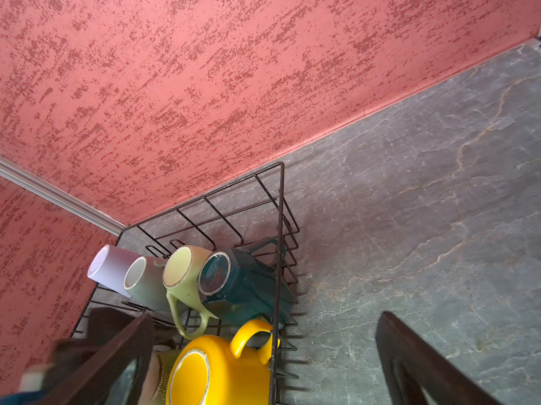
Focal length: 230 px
(1) delta depth the point at (236, 54) vs the yellow mug at (222, 371)?
Solution: 18.7 cm, approximately.
(2) Measure the straight-line distance from the point at (171, 103) to the point at (236, 54).
Solution: About 17.5 cm apart.
(3) Determine whether the point at (462, 206) is positioned at a distance of less than 60 cm from the camera.
Solution: Yes.
(4) Which sits in front relative to the camera, the point at (11, 289) or the point at (407, 353)?
Solution: Should be the point at (407, 353).
(5) Could you tell me how far apart the point at (407, 353) and the yellow mug at (222, 371) really are?
Solution: The distance is about 18.9 cm.
(6) What's the length of the vector from the point at (11, 289) to the point at (462, 206)?
Solution: They're about 101.8 cm apart.
(7) Less than 29 cm from the camera: is that where the point at (316, 211) is?
Solution: No.
(8) Quick one: depth of the point at (169, 222)?
Solution: Looks like 66.8 cm.
